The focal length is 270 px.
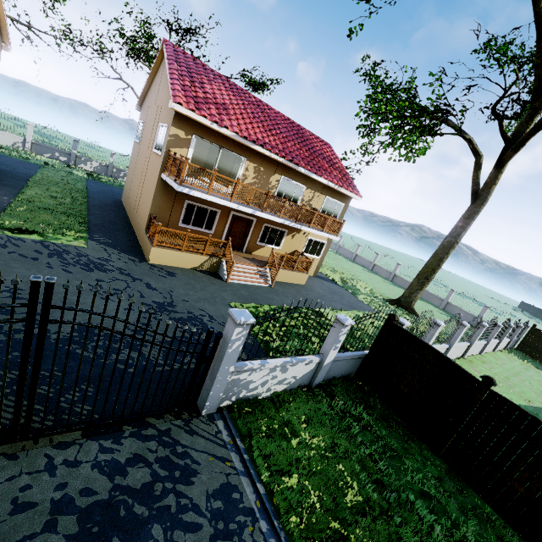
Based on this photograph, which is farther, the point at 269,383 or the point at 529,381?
the point at 529,381

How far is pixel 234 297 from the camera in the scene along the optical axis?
12.2 meters

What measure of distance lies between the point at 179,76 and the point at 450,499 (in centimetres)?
1794

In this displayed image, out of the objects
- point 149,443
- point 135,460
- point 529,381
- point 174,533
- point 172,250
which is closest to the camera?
point 174,533

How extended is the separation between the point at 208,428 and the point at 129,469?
5.24 feet

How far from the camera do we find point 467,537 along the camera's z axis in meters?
5.43

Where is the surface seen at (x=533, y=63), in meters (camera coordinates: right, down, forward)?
(20.15, -15.93, 20.77)

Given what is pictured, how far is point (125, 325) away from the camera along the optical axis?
4.35 meters

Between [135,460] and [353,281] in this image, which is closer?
[135,460]

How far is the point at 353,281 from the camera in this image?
80.3ft

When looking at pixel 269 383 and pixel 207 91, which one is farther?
pixel 207 91

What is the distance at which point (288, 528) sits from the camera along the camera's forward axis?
14.7ft

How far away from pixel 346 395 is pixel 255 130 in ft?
43.4

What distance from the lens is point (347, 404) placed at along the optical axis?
768 centimetres

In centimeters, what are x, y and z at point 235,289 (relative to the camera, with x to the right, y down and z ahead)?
(-171, 89, 1319)

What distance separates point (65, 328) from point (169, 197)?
8.29 m

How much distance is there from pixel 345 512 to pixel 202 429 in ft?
10.1

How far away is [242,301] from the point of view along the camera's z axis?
12141 mm

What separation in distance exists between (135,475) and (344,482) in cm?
393

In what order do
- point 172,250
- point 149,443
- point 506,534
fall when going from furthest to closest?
point 172,250, point 506,534, point 149,443

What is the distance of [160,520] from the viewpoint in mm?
4008

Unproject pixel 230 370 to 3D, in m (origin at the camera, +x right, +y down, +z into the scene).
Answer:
(-0.86, 2.13, 5.81)

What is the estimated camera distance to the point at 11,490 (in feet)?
12.1
